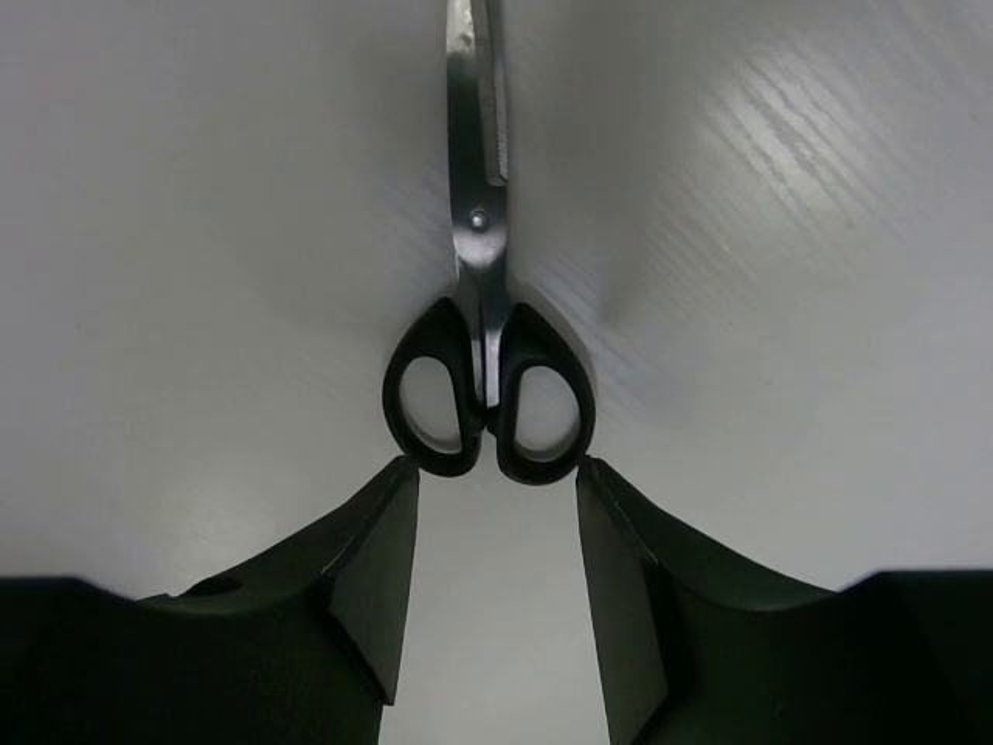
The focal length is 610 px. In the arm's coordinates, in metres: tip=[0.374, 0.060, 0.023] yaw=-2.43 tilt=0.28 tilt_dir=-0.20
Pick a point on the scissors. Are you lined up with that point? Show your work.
Scissors: pixel (487, 337)
Going straight down, the gripper lands at: (514, 395)
Error right in the image ≈ -0.008 m
Error up in the image ≈ 0.017 m
Image right, in the arm's axes = (cos(yaw), sin(yaw)) = (cos(-2.43), sin(-2.43)) = (-0.757, -0.653)
Image up, in the arm's axes = (-sin(yaw), cos(yaw)) = (0.653, -0.757)
Move = error right × image right + error up × image up = -0.008 × (-0.757, -0.653) + 0.017 × (0.653, -0.757) = (0.017, -0.008) m
Goal = tip + move = (0.374, 0.060) + (0.017, -0.008) = (0.391, 0.052) m
Distance to move = √(0.017² + (-0.008)²) = 0.019 m
Lined up (within 0.02 m)? 0.019 < 0.02, so yes
